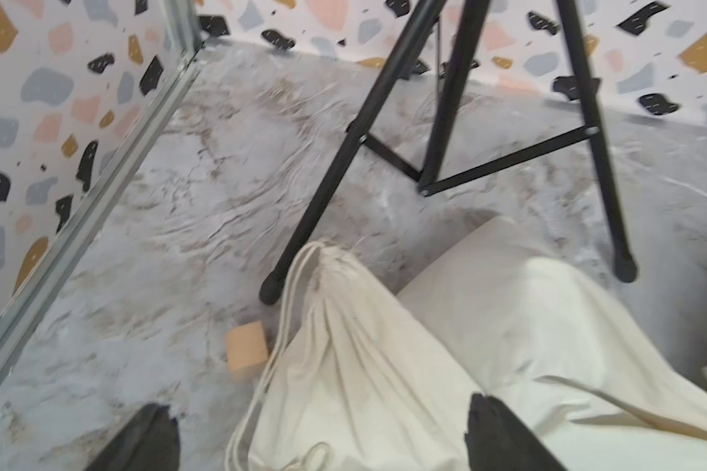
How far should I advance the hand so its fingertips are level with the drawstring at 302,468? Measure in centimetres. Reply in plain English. The axial distance from the jaws to the drawstring at 302,468 is 10.3 centimetres.
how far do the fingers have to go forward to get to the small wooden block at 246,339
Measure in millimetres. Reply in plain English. Looking down the gripper's axis, the fingertips are behind the small wooden block at 246,339 by 181 millimetres.
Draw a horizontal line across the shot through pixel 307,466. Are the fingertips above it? Yes.
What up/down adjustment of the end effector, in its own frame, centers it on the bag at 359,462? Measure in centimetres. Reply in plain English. For the arm to point straight at the bag at 359,462, its up/down shift in the end effector's frame is 18.7 centimetres down.
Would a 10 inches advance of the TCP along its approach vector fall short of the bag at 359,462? No
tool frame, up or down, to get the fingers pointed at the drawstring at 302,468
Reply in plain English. In the tool frame, the vertical direction toward the drawstring at 302,468 is down.
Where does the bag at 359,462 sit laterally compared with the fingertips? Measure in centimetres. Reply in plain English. Centering the tool tip on the bag at 359,462 calls for a sideways translation of 2.2 centimetres to the right.
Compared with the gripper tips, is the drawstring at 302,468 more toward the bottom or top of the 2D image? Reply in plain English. The drawstring at 302,468 is closer to the bottom edge than the gripper tips.
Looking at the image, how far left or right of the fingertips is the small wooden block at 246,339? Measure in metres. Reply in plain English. Taken left-right from the claw, the small wooden block at 246,339 is located 0.058 metres to the left.
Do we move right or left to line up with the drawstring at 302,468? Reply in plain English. Relative to my fingers, the drawstring at 302,468 is on my left.
